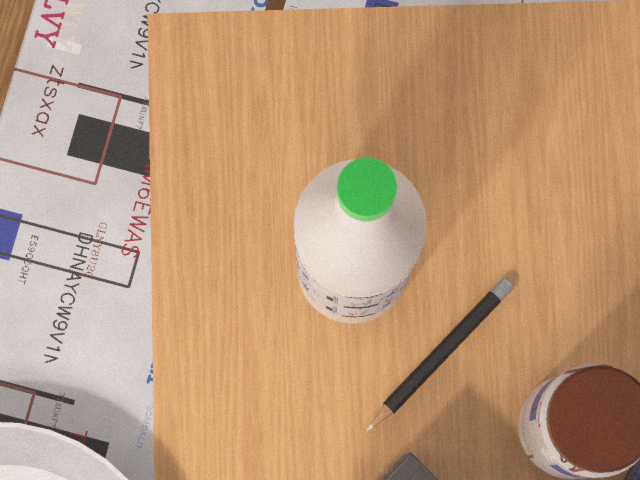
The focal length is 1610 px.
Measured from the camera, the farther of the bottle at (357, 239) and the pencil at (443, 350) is the pencil.
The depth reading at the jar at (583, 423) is 37.6 inches.
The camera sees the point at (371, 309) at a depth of 40.3 inches.
